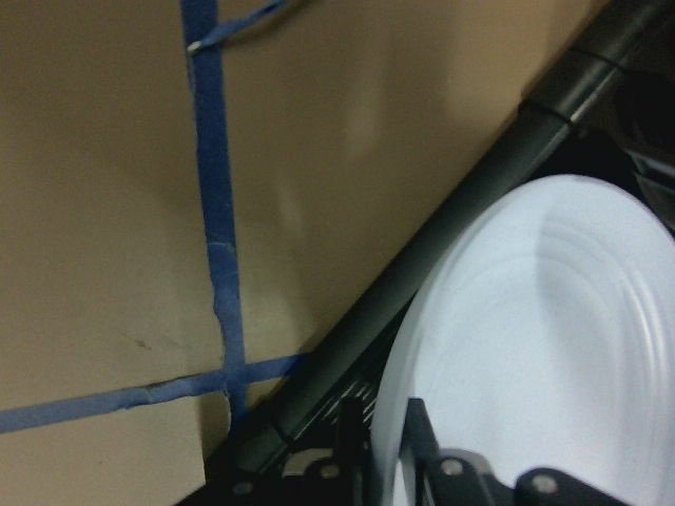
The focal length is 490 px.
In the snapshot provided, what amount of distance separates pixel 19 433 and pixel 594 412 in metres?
0.237

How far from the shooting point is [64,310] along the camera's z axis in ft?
0.524

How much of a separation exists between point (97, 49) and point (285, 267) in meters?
0.090

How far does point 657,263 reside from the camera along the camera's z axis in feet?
0.667

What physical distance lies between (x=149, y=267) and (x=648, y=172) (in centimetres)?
18.5

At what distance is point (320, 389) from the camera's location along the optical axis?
0.621ft

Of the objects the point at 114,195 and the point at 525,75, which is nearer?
the point at 114,195

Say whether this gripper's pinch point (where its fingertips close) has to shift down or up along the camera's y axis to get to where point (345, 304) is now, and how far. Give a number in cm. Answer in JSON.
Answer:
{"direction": "up", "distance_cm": 3.8}

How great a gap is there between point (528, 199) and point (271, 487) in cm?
12.9

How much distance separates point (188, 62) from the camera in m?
0.141

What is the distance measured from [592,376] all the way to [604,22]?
0.147 metres

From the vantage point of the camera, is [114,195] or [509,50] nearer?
[114,195]

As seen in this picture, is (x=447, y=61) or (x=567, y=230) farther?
(x=567, y=230)

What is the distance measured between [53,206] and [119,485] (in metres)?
0.121

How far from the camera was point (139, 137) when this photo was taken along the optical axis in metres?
0.145

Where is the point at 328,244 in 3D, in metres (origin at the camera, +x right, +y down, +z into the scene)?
(-0.004, -0.004, 0.182)

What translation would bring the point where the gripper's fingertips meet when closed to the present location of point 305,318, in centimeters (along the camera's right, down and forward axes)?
(-2.6, -3.2, 3.3)

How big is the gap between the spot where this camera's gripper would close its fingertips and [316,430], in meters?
0.040

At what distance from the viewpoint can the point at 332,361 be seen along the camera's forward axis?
18.8cm

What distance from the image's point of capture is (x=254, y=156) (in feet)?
0.522

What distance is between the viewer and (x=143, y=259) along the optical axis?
0.161 m

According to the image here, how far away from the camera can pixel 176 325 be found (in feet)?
0.577

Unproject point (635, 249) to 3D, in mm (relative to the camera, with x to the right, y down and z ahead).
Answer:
(120, -2, 199)

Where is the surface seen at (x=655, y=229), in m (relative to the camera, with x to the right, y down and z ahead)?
(0.126, -0.010, 0.196)

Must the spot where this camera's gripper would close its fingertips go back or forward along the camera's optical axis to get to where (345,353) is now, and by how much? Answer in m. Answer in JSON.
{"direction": "forward", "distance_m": 0.026}
